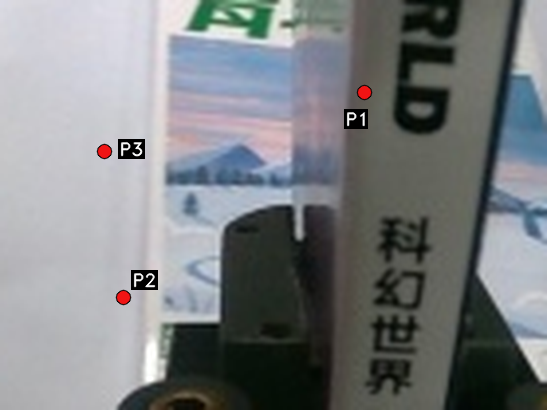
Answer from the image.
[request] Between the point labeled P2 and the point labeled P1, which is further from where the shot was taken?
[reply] point labeled P2
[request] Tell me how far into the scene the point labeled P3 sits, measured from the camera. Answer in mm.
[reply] 351
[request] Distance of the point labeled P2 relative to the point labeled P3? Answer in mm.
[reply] 76
